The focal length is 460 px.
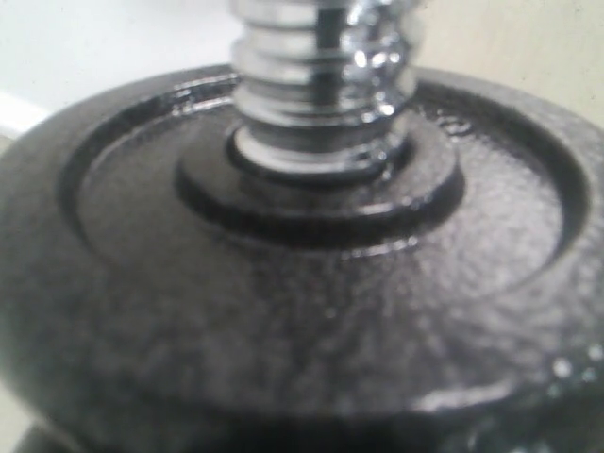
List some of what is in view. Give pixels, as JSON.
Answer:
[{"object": "thread", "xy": [321, 76]}]

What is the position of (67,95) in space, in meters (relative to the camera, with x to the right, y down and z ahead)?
(-0.122, -0.058, 0.246)

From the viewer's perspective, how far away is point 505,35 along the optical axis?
8.94 inches

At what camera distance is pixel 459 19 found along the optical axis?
0.229 m

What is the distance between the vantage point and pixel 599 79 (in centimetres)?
22.2

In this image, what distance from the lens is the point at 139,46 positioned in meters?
0.244

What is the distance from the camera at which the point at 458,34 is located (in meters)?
0.229

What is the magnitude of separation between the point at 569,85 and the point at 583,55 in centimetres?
1.6

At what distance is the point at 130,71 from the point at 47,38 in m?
0.051

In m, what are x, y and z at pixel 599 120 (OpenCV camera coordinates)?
(0.141, -0.040, 0.221)

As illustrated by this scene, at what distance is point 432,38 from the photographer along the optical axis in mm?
231

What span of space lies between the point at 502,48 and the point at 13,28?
254mm

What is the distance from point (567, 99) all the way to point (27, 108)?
0.273 m

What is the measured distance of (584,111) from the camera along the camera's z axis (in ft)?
0.728

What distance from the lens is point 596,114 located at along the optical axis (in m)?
0.221
